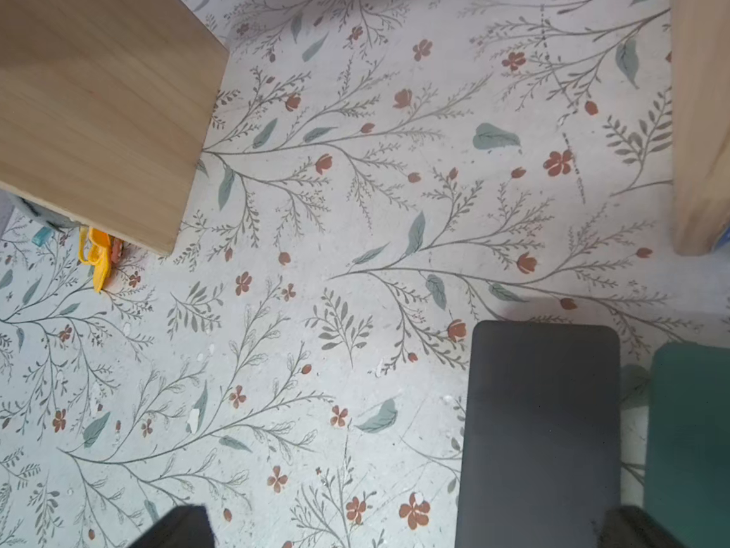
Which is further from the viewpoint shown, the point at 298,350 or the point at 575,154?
the point at 298,350

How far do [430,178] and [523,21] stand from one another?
120mm

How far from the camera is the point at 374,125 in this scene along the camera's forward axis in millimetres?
322

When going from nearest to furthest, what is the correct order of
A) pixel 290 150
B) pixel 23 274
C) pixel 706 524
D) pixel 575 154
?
pixel 706 524 → pixel 575 154 → pixel 290 150 → pixel 23 274

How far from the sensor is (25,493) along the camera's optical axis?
37.9 centimetres

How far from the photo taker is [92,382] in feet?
1.26

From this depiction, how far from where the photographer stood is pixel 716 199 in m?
0.15

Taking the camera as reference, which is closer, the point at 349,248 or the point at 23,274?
the point at 349,248

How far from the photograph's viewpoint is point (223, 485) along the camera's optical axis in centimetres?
28.6

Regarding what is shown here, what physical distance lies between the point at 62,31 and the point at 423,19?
9.91 inches

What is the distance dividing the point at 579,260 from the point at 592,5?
0.16 metres

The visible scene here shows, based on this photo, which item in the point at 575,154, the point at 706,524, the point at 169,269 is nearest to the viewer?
the point at 706,524

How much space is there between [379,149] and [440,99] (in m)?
0.05

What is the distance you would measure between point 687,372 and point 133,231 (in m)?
0.38

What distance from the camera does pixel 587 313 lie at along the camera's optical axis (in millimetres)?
211

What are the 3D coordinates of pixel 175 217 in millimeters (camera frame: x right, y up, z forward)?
(-162, 45, 389)

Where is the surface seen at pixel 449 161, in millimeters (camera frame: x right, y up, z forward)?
(57, 69, 280)

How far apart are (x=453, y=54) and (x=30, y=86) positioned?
0.28m

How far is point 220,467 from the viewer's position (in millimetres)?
292

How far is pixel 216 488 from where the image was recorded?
0.945 feet

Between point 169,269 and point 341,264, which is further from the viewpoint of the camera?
point 169,269

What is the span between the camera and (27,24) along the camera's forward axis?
11.76 inches

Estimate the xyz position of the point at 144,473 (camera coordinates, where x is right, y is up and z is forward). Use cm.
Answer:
(-15.9, -13.6, 32.3)
